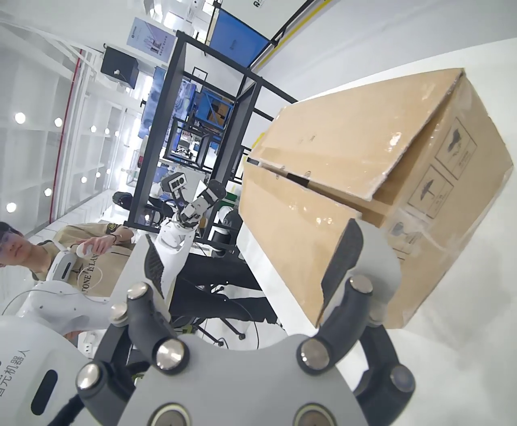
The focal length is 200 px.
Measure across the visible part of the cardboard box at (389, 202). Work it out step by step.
True size ≈ 27.8 cm
Endpoints: (322, 96), (439, 280)
Size in pixels = sqrt((439 - 322)^2 + (280 - 96)^2) = 218 px
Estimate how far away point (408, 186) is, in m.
0.141
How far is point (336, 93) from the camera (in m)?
0.246
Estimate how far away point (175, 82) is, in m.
0.784
